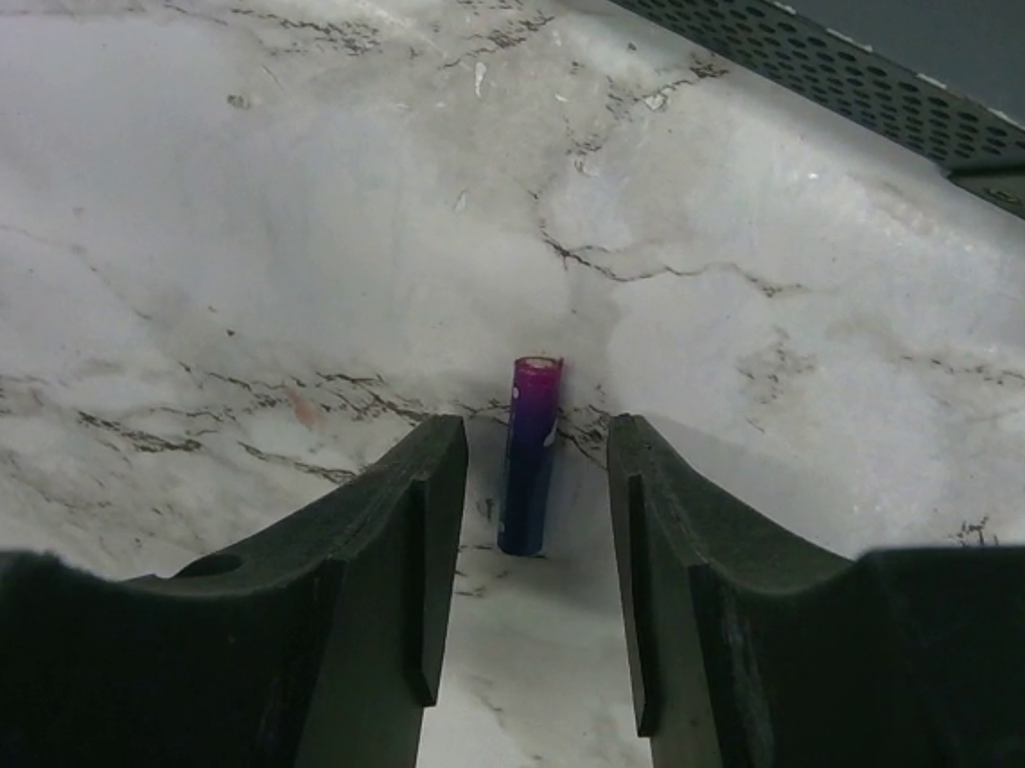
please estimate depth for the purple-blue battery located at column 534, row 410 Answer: 150 millimetres.
